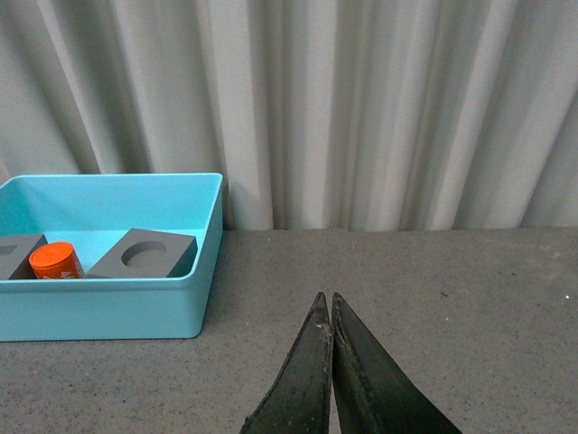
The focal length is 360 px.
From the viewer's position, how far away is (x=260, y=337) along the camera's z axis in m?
0.418

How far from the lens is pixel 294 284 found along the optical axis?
0.495 m

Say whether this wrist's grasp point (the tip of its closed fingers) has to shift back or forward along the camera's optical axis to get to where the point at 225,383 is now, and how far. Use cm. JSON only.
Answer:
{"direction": "forward", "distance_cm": 26.8}

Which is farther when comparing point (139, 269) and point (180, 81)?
point (180, 81)

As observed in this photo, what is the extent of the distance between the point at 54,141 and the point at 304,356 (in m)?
0.589

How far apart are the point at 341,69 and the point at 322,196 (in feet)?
0.631

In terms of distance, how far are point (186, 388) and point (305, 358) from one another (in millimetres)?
342

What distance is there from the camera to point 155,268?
39.6 centimetres

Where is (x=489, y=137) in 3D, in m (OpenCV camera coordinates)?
(0.313, -0.131, 0.558)

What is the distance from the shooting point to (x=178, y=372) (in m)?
0.379

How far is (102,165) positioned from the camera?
54.6 centimetres

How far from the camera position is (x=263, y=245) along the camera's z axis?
1.871 feet

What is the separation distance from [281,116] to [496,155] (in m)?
0.350

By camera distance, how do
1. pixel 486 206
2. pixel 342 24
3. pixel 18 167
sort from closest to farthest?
1. pixel 342 24
2. pixel 18 167
3. pixel 486 206

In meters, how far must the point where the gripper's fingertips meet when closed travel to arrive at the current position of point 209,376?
0.322

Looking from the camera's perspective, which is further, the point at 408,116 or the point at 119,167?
the point at 119,167

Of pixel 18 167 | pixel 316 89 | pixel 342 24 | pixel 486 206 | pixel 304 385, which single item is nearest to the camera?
pixel 304 385

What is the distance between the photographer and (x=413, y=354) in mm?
398

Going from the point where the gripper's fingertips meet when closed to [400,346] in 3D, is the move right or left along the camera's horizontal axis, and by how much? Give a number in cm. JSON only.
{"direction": "right", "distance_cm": 11.8}

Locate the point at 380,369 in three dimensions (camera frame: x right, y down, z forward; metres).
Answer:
(0.018, 0.029, 0.070)

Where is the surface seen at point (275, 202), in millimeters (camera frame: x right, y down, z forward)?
(-23, -31, 612)

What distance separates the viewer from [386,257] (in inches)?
21.58

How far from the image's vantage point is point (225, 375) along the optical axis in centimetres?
37.7

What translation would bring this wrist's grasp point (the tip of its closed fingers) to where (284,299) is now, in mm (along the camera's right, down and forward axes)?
(-14, 79, 369)

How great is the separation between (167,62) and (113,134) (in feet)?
0.462

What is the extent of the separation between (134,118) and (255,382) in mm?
418
